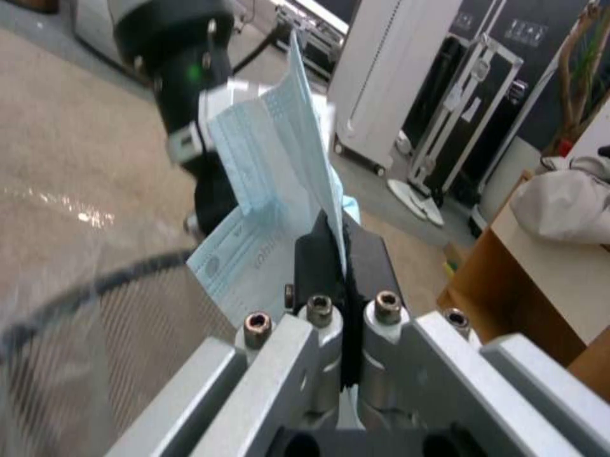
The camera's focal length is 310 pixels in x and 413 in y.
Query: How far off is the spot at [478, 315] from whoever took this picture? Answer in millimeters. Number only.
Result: 1056
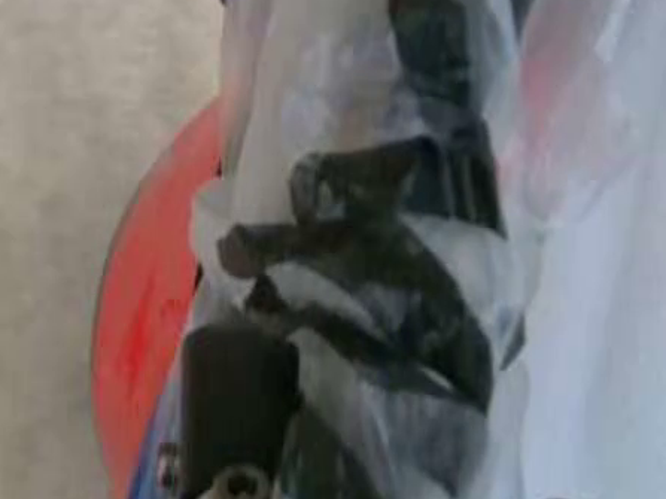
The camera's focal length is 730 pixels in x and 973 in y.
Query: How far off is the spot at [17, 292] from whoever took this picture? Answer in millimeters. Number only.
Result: 374
